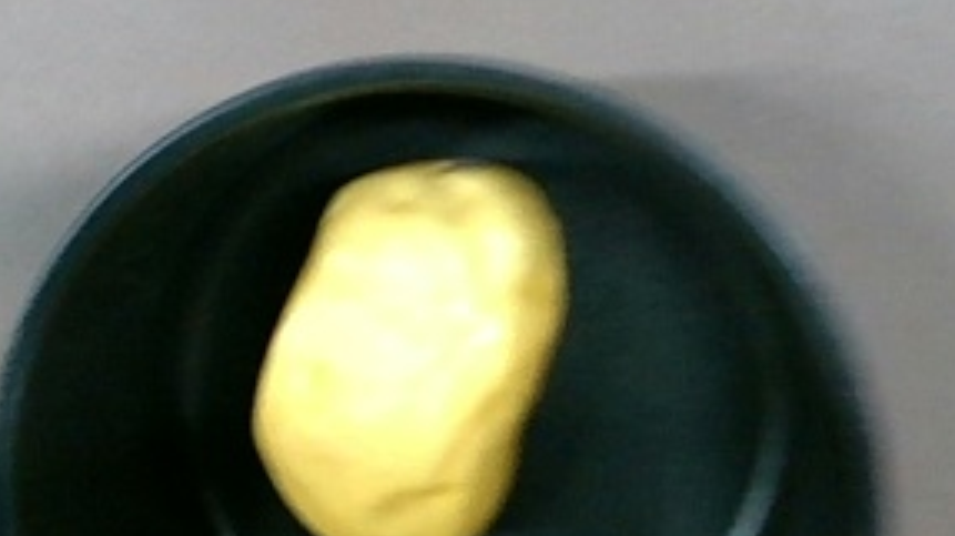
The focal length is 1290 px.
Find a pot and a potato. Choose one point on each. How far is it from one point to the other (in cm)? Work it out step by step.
Pot: pixel (108, 464), depth ≈ 28.9 cm
Potato: pixel (410, 364), depth ≈ 27.3 cm
Gap in the image plane ≈ 7.5 cm
Depth gap = 28.9 - 27.3 = 1.6 cm
Distance = √(gap in the image plane² + depth gap²) = √(7.5² + 1.6²) = 7.7 cm
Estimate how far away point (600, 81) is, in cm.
32.0
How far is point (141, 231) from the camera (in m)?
0.270
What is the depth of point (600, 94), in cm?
32.0
